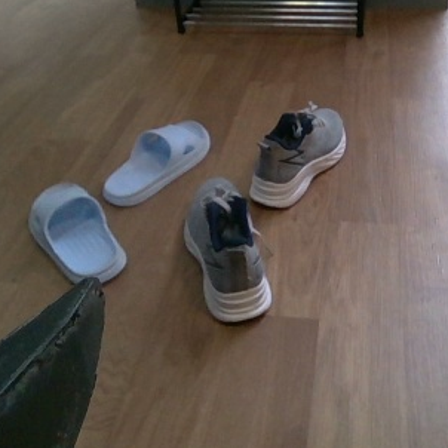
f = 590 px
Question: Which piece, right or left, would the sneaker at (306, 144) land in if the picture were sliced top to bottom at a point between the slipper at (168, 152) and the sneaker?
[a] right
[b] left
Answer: a

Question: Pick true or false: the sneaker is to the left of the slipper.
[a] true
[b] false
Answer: b

